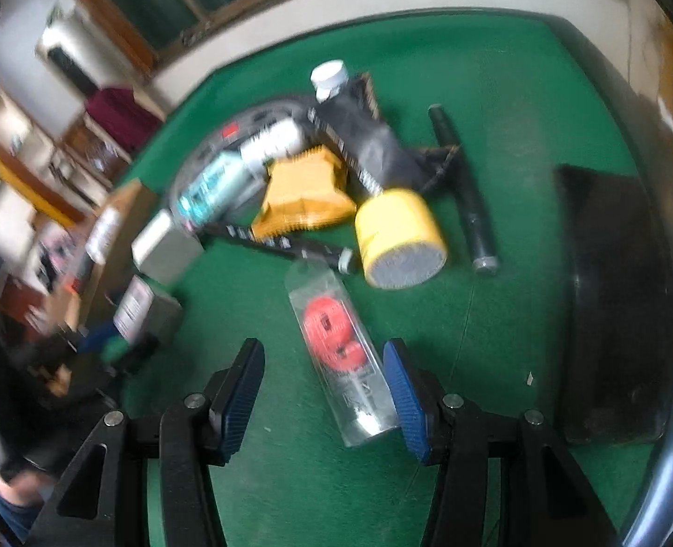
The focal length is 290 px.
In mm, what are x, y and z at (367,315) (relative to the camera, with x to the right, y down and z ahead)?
(17, 23, 156)

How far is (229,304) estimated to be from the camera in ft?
0.640

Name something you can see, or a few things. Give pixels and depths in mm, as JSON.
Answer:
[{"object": "green table", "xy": [499, 349], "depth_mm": 122}]

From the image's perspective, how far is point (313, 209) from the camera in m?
0.180

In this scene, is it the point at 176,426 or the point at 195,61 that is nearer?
the point at 176,426

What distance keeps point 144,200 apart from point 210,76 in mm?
560

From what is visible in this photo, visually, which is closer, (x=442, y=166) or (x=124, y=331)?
(x=442, y=166)

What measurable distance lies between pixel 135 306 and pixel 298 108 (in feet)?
0.875

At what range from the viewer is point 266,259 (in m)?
0.200

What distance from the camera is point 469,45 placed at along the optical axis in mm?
252

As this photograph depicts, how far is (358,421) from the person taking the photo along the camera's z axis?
124mm

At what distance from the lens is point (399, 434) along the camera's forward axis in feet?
0.399

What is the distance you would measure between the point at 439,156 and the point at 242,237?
144 mm

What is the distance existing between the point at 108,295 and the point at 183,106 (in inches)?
21.42

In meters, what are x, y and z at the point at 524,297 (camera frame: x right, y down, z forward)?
(0.099, 0.012, 0.128)

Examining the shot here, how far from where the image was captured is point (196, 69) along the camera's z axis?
4.078 ft

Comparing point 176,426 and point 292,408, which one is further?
point 292,408

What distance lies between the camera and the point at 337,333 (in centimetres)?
14.5
